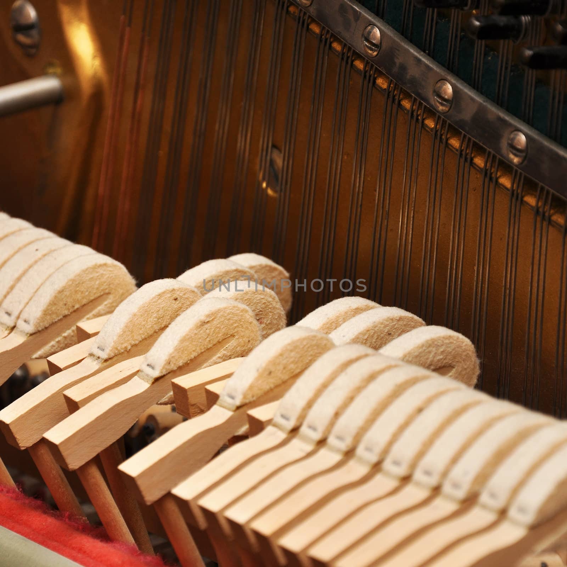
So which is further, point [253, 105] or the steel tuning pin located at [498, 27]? That would be point [253, 105].
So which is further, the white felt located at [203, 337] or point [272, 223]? That would be point [272, 223].
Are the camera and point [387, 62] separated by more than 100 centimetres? no
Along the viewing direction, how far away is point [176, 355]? It's 50.3 centimetres away.
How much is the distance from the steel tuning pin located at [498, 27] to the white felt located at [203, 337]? That's roughly 16.3 centimetres.
